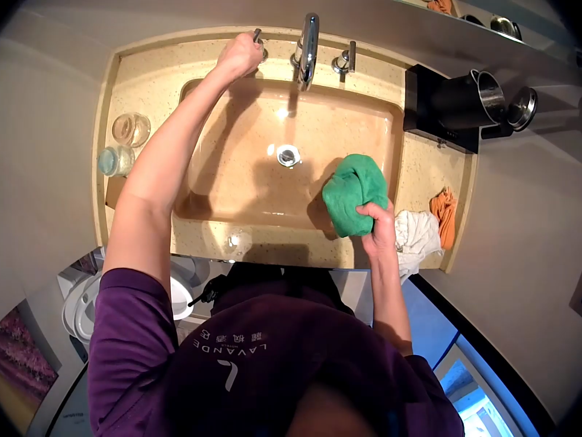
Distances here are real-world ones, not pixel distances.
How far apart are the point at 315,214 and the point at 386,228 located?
286 millimetres

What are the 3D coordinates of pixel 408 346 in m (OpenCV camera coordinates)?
(0.237, 0.256, 0.348)

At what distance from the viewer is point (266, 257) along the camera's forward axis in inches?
21.75

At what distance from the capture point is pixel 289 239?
543mm

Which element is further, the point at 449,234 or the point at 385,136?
the point at 385,136

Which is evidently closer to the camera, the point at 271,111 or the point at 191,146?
the point at 191,146

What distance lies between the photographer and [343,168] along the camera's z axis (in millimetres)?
429

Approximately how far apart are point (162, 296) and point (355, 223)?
32.9 cm

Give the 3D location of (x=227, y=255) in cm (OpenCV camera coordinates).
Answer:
(-15.9, 9.3, 54.1)

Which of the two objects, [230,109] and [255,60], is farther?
[230,109]

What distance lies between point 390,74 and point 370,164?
0.293 metres

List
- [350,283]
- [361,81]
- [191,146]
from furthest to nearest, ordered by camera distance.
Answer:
[350,283], [361,81], [191,146]

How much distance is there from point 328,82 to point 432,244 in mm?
504

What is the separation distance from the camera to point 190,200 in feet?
1.968

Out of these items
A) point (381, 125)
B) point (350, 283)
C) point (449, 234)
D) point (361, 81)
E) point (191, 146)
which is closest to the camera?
point (191, 146)

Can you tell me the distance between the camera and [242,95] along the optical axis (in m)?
0.535

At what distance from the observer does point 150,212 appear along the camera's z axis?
9.10 inches

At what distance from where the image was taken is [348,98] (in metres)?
0.559

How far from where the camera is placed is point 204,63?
0.416 meters

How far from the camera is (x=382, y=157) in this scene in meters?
0.607

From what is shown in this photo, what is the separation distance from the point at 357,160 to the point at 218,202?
39.7cm

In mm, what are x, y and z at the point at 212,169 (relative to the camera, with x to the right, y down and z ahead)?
(-219, -139, 590)

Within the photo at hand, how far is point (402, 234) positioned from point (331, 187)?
10.93 inches
